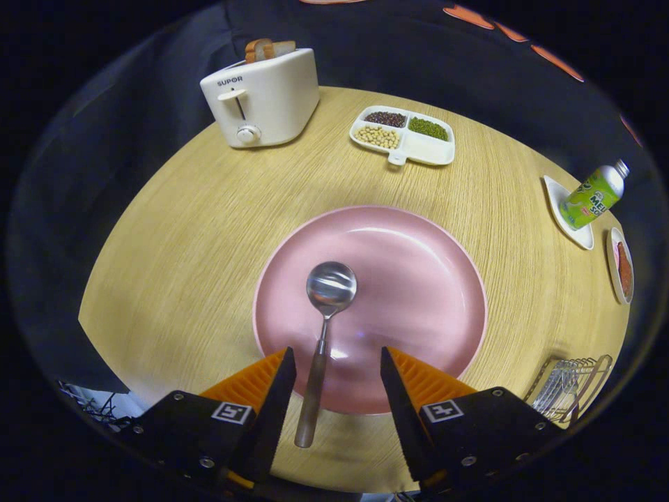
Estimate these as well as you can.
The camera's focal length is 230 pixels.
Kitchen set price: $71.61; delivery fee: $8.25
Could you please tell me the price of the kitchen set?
$71.61
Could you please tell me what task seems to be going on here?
The gripper seems to be picking up or placing a spoon at a pink plate.
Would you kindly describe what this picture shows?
A gripper with black and orange fingers is over a light wooden table holding a pink plate with a spoon, a white toaster with bread, a divided dish of beans, a green bottle and a small wire basket.
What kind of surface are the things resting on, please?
A light wood-grain tabletop
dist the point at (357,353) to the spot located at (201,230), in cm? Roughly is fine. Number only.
24
